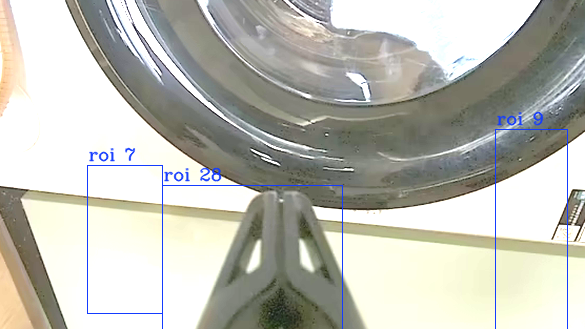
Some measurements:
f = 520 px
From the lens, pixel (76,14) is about 41.7cm away.
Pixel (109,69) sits 43.8cm from the camera.
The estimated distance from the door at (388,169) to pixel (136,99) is 23.1cm.
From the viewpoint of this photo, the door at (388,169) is 46.2cm away.
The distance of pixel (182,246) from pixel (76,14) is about 30.2cm.
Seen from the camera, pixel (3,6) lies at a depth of 45.9cm.
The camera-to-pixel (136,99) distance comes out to 44.9cm.
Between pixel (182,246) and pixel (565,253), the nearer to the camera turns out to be pixel (565,253).
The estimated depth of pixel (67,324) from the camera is 76.2cm.
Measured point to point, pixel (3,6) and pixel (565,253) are 59.3cm apart.
